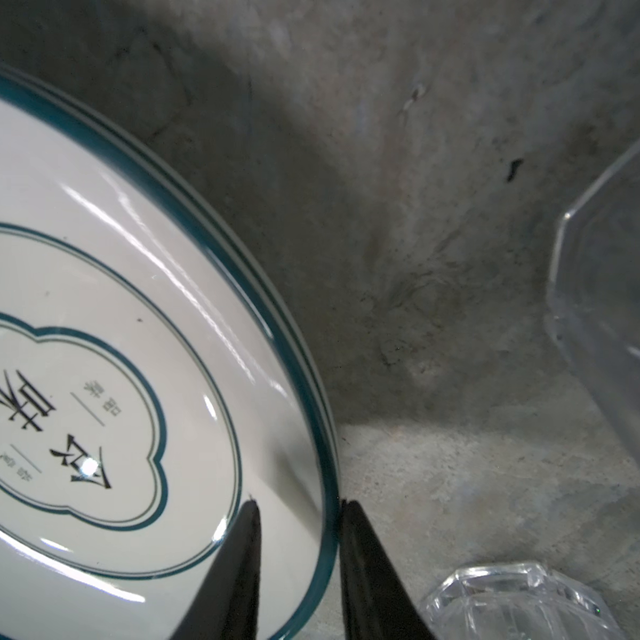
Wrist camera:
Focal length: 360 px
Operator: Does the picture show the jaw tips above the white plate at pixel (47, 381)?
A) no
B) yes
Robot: A) no
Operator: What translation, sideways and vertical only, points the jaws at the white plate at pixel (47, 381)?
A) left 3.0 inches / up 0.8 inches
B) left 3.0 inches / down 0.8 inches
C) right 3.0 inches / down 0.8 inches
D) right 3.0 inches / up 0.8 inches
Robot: A) left 3.0 inches / up 0.8 inches
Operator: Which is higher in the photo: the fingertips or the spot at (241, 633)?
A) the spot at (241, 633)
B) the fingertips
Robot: B) the fingertips
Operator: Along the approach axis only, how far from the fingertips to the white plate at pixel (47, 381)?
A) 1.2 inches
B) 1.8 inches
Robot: A) 1.2 inches
